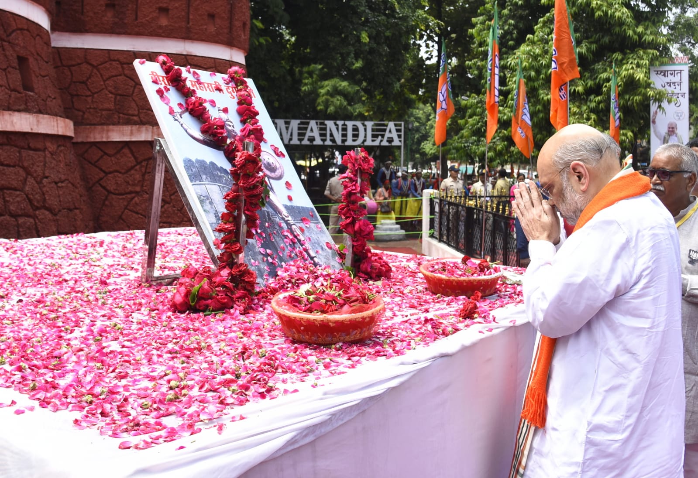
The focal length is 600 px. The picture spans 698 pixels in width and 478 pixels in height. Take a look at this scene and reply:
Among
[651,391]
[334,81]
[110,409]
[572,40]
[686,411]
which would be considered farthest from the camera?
[334,81]

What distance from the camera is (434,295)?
4.19 meters

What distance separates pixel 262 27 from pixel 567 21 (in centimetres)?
884

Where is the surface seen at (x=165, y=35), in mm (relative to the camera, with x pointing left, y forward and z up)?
(2863, 9367, 3180)

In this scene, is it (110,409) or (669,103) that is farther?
(669,103)

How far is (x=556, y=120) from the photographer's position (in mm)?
9430

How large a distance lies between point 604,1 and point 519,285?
12.5 meters

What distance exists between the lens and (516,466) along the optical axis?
2.27 metres

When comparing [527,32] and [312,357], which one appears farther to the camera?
[527,32]

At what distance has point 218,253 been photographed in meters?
4.20

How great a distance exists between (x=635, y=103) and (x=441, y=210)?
735cm

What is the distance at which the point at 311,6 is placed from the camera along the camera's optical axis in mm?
16328

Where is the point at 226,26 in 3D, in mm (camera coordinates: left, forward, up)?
(2014, 9852, 3495)

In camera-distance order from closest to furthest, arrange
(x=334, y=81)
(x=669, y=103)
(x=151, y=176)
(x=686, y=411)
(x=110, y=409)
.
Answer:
(x=110, y=409) < (x=686, y=411) < (x=151, y=176) < (x=669, y=103) < (x=334, y=81)

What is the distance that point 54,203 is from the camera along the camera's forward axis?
8219 mm

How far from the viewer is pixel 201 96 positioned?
518 cm

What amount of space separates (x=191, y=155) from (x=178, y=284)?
1095 millimetres

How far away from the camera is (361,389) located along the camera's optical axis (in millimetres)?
2424

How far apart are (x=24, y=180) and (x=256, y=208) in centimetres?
514

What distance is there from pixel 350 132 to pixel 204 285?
47.5 feet

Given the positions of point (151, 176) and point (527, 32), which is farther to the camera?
point (527, 32)

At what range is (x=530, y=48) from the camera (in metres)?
14.8

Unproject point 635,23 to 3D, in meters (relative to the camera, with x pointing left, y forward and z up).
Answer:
(-7.06, 14.77, 5.30)
